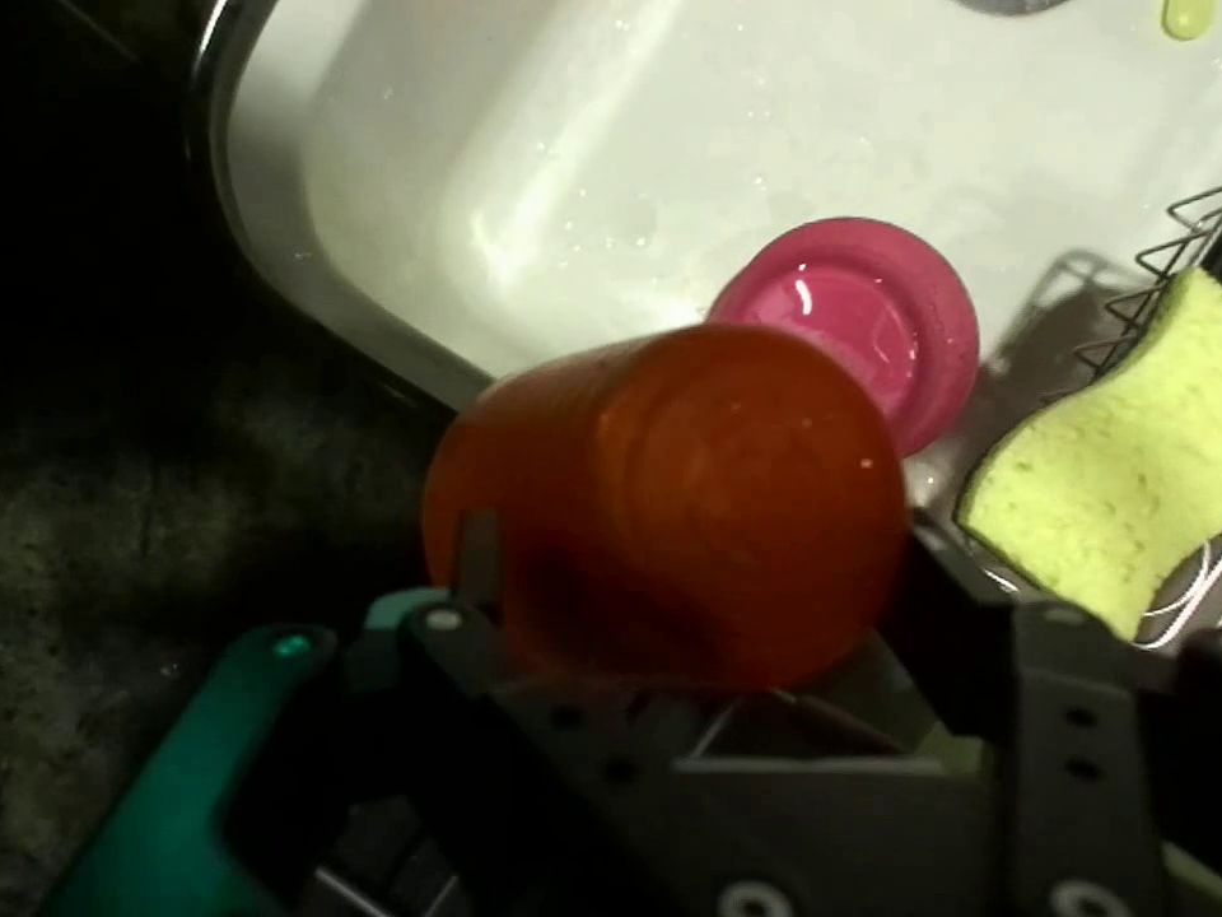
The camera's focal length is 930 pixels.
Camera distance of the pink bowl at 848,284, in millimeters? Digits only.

477

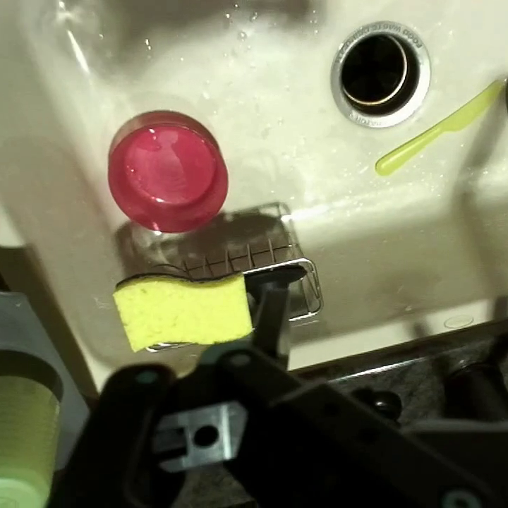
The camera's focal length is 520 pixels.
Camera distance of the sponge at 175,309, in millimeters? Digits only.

476

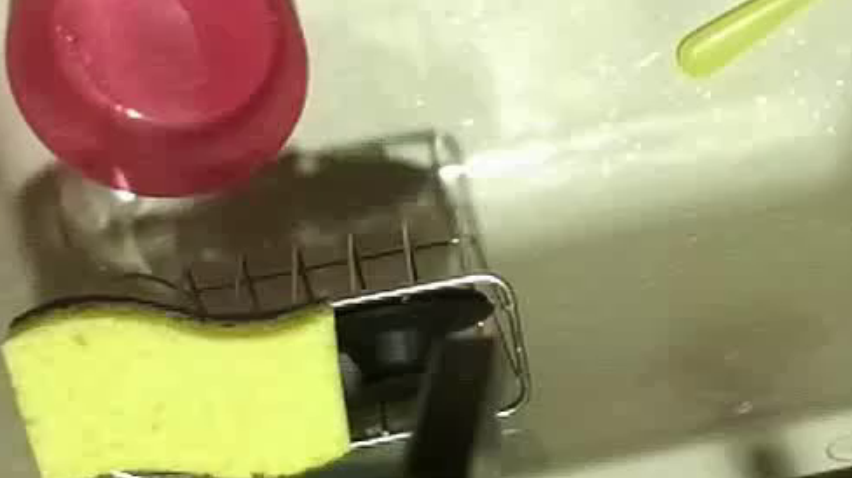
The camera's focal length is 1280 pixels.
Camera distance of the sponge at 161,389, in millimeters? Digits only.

471

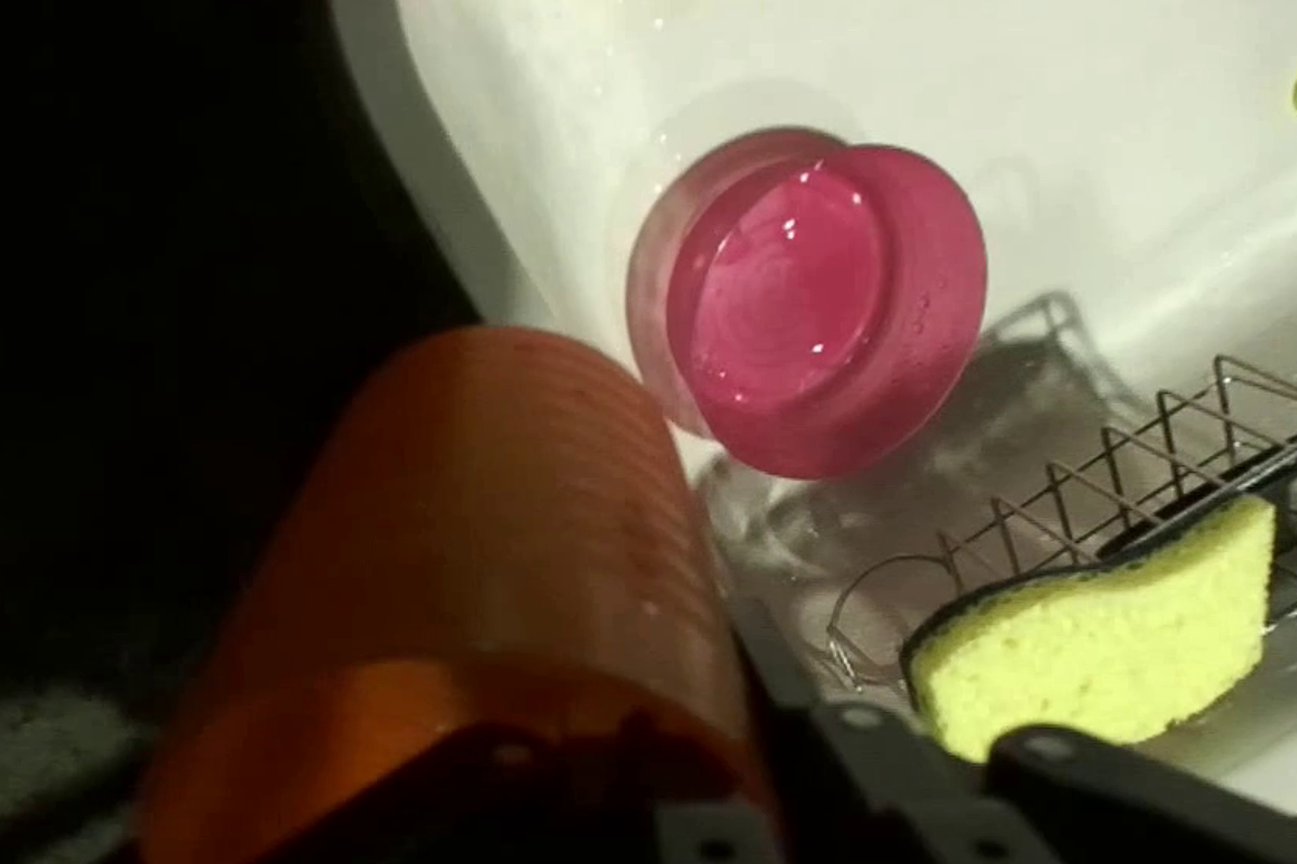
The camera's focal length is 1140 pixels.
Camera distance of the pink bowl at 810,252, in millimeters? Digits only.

434

